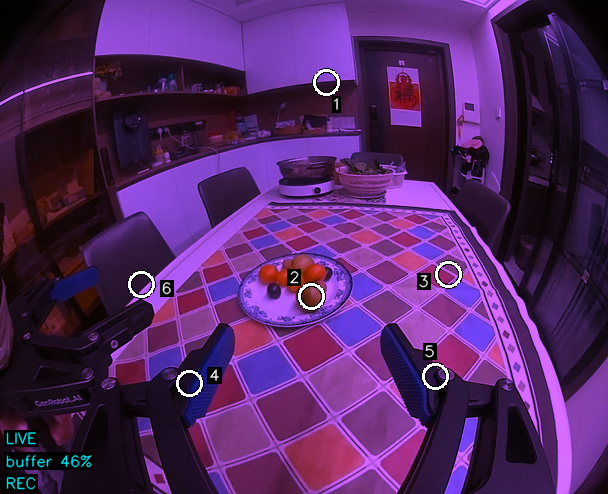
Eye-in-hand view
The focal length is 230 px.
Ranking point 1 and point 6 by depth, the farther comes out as point 1.
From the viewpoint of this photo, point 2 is 37.2 centimetres away.
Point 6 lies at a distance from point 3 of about 103.7 centimetres.
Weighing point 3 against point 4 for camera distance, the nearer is point 4.
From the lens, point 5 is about 7.2 centimetres away.
